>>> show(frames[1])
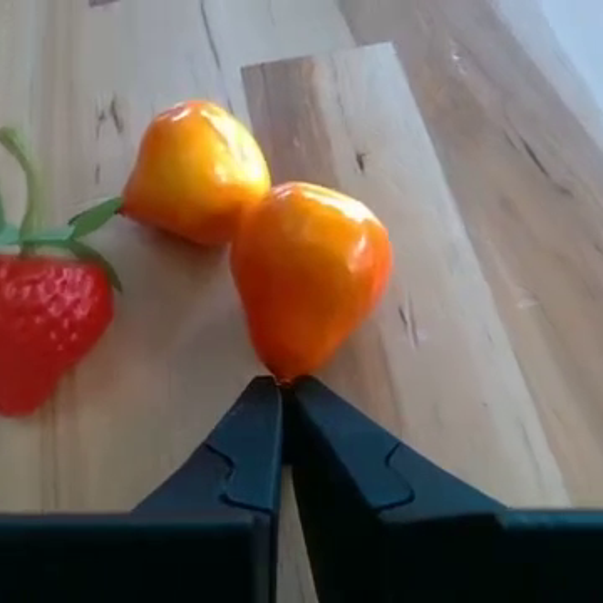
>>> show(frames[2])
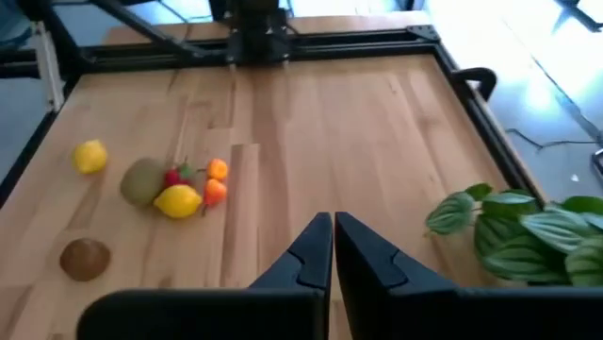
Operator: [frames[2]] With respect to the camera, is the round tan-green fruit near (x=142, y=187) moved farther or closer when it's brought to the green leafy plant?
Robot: closer
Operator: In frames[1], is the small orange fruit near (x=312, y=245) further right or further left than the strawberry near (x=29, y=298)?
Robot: right
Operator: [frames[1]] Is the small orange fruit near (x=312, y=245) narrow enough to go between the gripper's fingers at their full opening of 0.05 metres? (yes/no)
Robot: yes
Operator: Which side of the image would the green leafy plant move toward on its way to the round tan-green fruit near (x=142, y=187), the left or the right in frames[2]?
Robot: left
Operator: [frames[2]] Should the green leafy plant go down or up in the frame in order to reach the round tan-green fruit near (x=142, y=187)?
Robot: up
